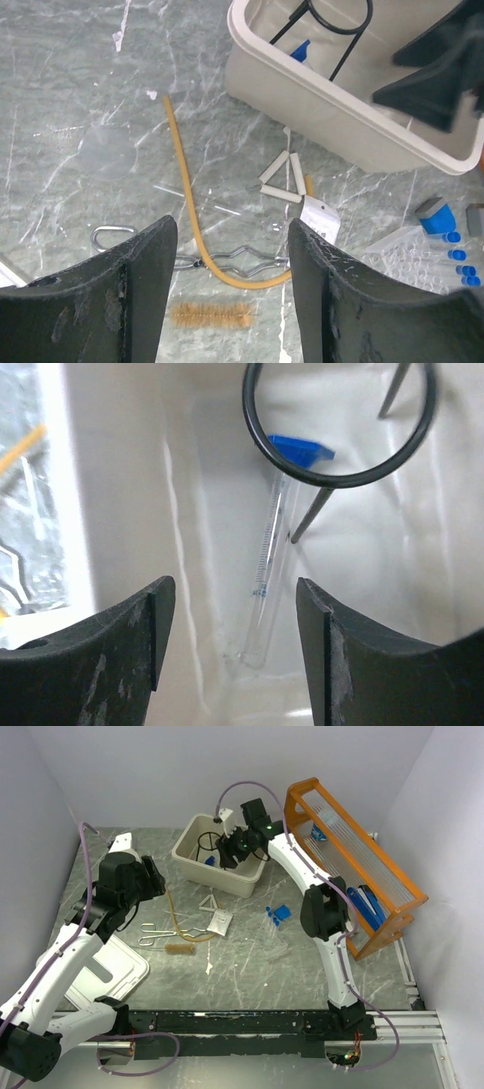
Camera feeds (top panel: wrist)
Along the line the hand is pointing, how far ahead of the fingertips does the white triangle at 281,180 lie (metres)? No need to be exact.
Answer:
0.19 metres.
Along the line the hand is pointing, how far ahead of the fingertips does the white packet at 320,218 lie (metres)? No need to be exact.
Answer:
0.15 metres.
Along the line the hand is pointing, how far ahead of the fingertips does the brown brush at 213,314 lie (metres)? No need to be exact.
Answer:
0.03 metres.
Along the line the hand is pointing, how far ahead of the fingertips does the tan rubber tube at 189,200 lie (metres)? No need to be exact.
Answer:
0.14 metres.
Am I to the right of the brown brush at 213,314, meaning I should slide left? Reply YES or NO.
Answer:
YES.
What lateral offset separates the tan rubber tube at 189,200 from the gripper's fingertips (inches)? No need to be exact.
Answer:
Left by 2 inches.
